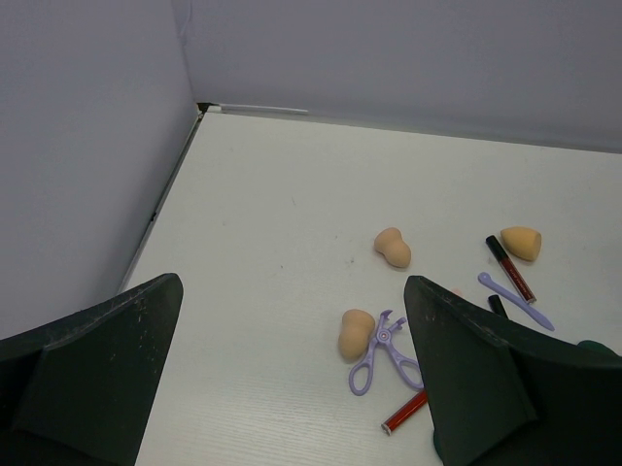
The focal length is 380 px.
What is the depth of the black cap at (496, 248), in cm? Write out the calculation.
Physical span ~ 3.4 cm
Edge pixels: (489, 237), (503, 258)
Span in the image = sqrt((503 - 489)**2 + (258 - 237)**2) = 25 px
Distance from the camera = focal length * physical span / span in the image = 380 * 3.4 / 25 = 51.7 cm
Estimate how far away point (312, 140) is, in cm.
64.7
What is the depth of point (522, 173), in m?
0.60
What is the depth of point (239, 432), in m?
0.39
